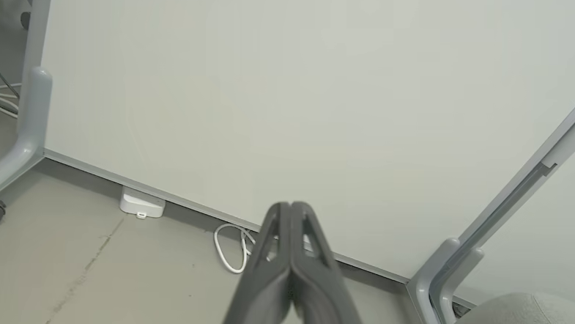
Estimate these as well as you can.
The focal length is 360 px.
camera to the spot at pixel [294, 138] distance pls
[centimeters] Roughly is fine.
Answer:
74 centimeters, roughly.
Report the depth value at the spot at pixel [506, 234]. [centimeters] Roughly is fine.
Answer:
I'd say 85 centimeters.
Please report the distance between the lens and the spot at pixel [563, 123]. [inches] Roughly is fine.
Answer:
Around 28 inches.
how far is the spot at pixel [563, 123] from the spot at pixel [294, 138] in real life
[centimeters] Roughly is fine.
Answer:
Somewhere around 55 centimeters.
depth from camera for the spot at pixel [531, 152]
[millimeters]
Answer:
Estimated at 745 millimeters.
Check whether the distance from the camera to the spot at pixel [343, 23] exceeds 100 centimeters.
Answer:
Nope.
